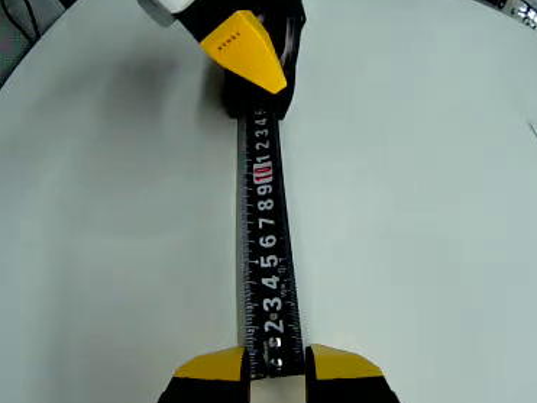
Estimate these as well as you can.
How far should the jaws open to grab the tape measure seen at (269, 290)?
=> Something like 21 mm.
